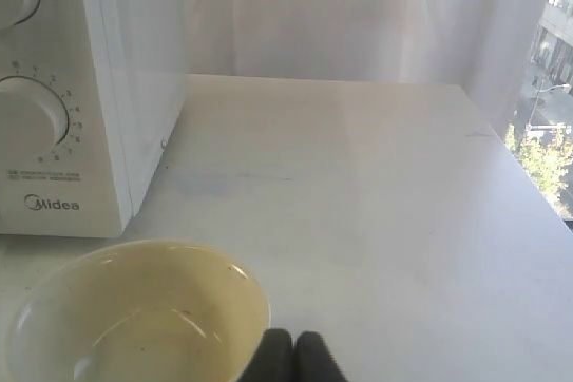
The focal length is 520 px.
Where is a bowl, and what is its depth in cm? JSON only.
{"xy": [142, 331], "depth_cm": 32.7}
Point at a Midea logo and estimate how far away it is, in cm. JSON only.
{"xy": [35, 203], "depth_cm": 36.0}
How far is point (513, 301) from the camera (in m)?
0.362
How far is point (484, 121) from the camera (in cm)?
61.8
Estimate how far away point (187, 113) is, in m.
0.615
